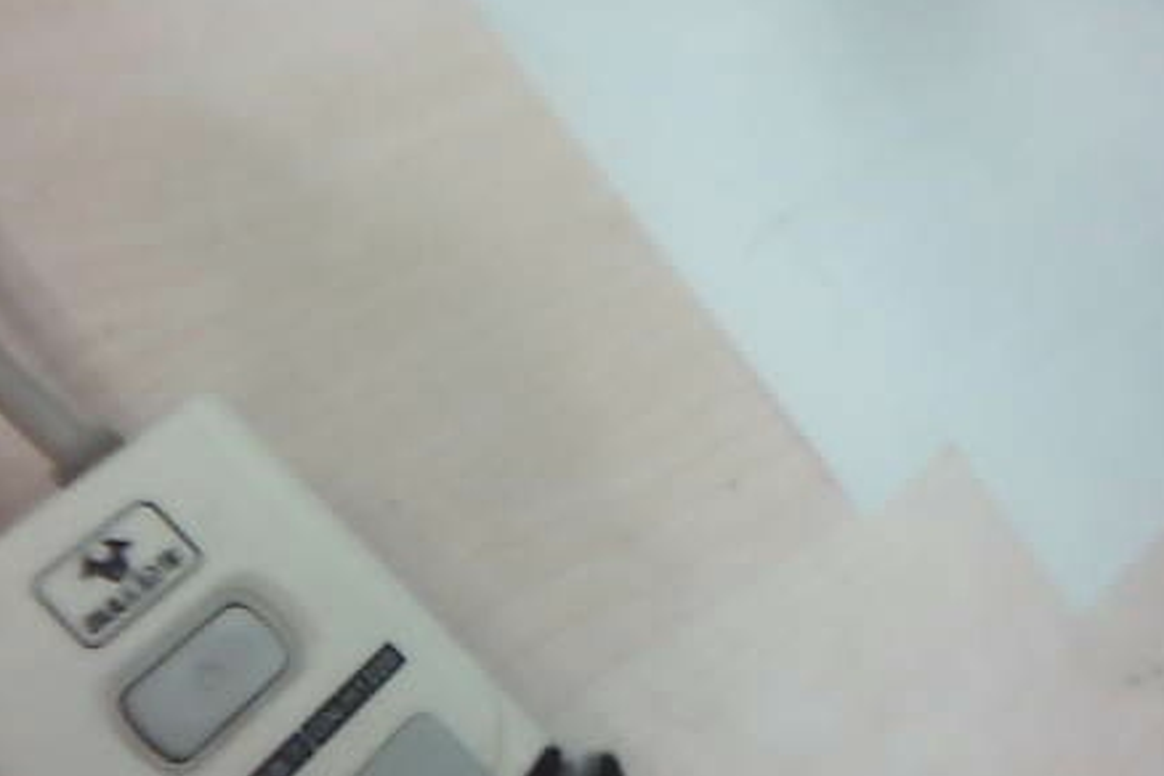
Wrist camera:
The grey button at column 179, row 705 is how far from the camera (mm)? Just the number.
156

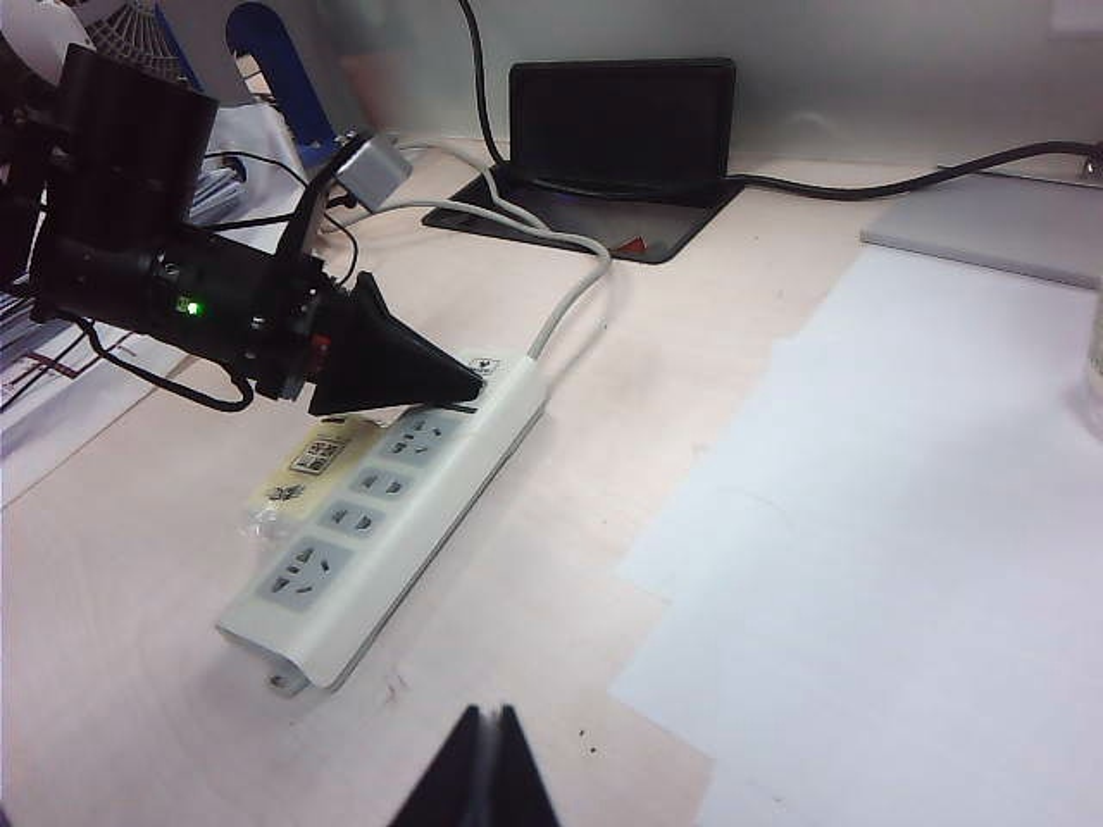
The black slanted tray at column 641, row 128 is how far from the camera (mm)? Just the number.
610

